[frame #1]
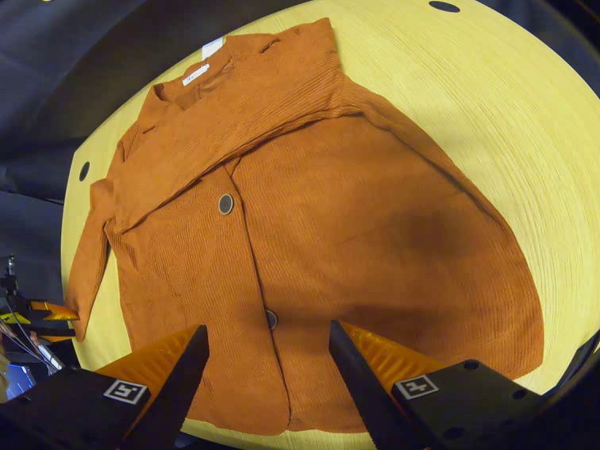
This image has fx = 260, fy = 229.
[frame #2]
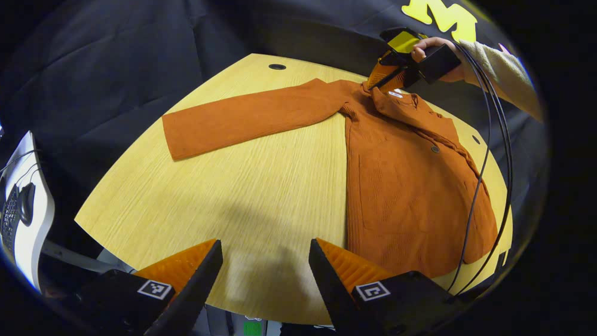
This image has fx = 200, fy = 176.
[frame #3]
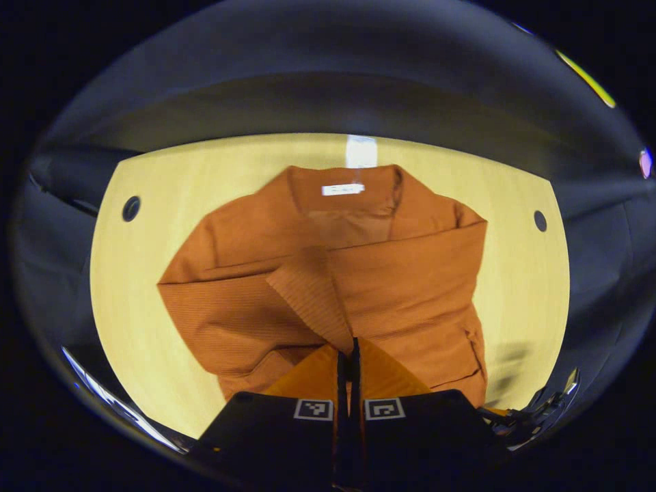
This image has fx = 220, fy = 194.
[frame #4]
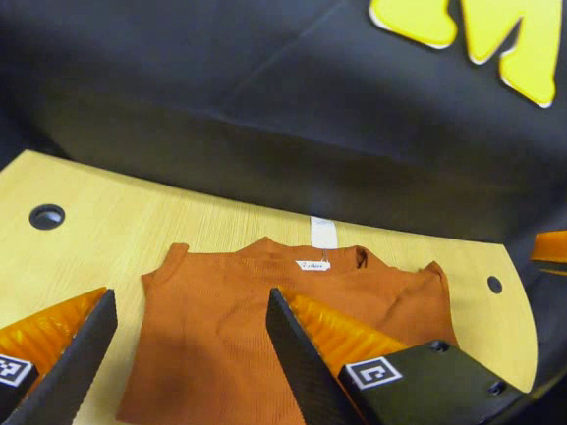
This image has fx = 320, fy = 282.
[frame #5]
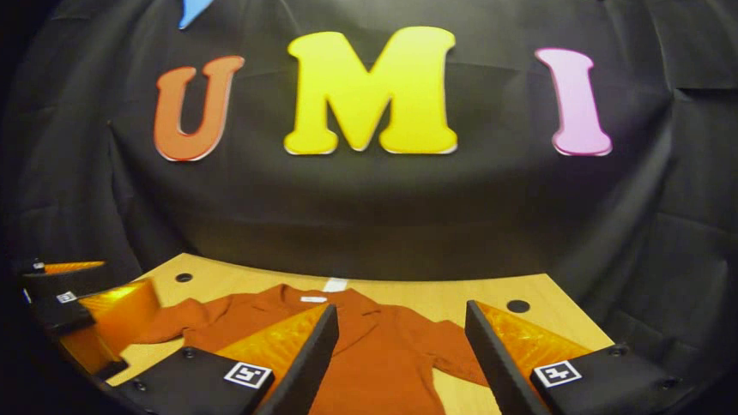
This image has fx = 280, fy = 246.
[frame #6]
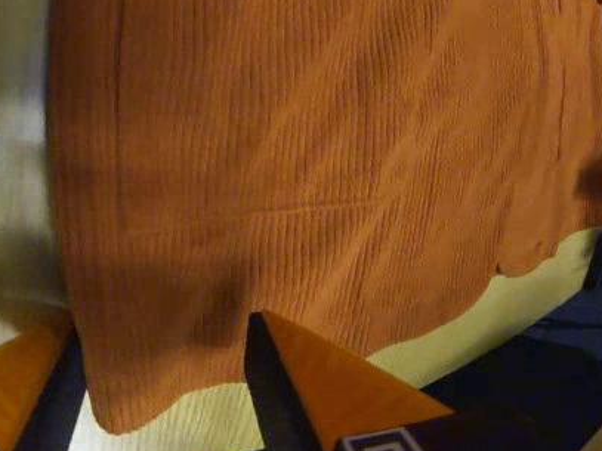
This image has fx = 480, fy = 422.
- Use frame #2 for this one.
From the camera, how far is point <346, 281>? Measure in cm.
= 9
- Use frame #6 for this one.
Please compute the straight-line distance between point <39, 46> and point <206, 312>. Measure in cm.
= 11
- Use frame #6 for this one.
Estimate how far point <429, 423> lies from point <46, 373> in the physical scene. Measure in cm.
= 9
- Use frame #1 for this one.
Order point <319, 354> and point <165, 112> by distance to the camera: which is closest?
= point <319, 354>
